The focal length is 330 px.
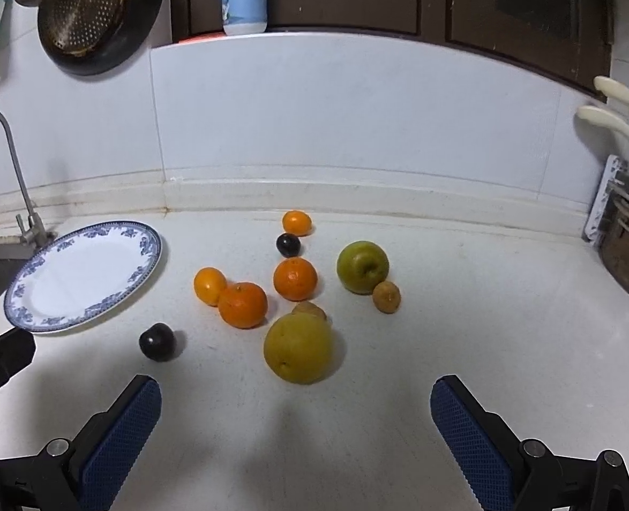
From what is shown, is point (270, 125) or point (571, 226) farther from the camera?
point (571, 226)

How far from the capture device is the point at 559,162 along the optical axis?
15.93 inches

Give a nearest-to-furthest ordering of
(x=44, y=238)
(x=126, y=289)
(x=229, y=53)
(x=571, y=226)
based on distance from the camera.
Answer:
(x=126, y=289)
(x=229, y=53)
(x=44, y=238)
(x=571, y=226)

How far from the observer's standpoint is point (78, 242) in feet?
1.222

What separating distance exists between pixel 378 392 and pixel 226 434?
110 mm

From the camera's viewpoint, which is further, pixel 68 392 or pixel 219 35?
pixel 219 35

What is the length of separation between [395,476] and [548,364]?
0.610 feet

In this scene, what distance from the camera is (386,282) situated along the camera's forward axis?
29.1cm

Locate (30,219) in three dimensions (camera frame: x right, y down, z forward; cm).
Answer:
(-44.5, -6.7, 37.6)

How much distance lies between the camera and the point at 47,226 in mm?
438

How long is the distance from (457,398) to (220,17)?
0.518 m

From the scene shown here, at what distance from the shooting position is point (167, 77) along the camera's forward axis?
0.368m

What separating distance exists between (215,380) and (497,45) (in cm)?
56.9

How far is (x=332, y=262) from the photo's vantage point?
359mm

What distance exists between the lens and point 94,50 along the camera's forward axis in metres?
0.303

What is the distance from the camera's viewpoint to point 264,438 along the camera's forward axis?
187 millimetres

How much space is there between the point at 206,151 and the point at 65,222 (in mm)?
287

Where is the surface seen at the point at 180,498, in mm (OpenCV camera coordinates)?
(-78, 143, 144)

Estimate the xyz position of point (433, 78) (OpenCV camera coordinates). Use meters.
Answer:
(0.155, -0.230, 0.364)

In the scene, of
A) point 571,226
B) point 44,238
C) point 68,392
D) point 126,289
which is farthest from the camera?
point 571,226

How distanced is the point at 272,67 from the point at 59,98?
1.142ft

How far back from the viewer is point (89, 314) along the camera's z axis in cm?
25.4

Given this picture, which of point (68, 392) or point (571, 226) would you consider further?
point (571, 226)
